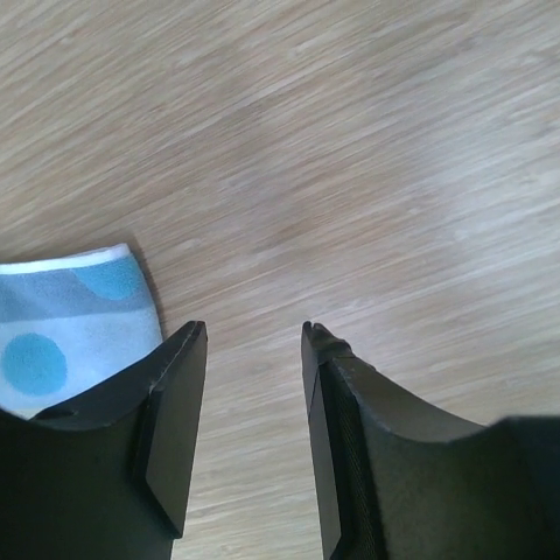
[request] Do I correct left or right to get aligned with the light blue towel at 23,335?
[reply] left
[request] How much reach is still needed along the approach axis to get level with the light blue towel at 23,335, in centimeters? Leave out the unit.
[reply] 7.5
